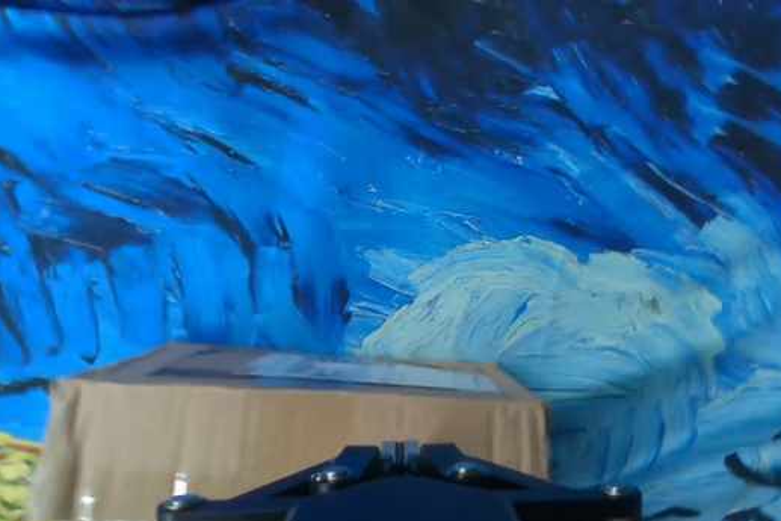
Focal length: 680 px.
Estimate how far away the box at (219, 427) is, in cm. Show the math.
Physical span ≈ 20.8 cm
Edge pixels: (44, 450), (523, 388)
Span in pixels = sqrt((523 - 44)^2 + (450 - 388)^2) = 483 px
Distance = focal length * physical span / span in pixels = 680 * 20.8 / 483 = 29.3 cm
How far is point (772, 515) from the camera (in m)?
0.431
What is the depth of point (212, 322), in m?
0.430
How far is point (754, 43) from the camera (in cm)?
43.8
